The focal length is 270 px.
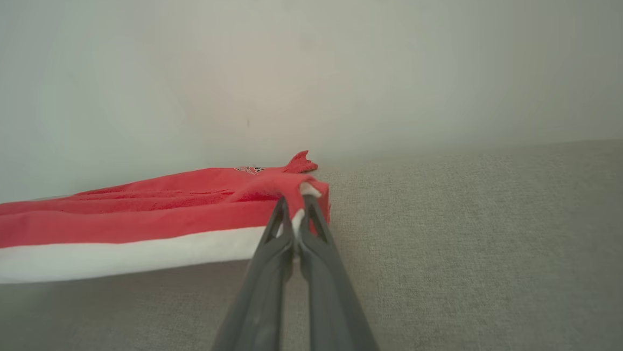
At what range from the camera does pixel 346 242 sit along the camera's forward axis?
230mm

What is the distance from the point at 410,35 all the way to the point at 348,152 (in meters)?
0.17

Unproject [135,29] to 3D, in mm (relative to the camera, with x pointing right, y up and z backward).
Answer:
(-240, 200, -366)

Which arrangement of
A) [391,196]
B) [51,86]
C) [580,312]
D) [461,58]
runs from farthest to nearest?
[51,86]
[461,58]
[391,196]
[580,312]

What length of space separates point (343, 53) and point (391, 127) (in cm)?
12.0

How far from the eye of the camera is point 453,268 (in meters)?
0.19

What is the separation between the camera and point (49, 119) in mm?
479

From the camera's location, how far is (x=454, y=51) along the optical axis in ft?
1.03

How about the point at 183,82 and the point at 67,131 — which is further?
the point at 67,131

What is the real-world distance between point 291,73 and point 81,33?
31.8 centimetres

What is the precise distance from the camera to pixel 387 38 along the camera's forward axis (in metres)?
0.32

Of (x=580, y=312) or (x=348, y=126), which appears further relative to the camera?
(x=348, y=126)

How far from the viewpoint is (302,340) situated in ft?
0.57

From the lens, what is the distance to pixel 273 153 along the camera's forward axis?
452 millimetres

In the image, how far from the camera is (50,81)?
0.44 meters

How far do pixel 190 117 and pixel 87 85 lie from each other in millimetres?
182

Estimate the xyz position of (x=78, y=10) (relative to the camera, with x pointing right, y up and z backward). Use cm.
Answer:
(-32.4, 23.0, -36.2)
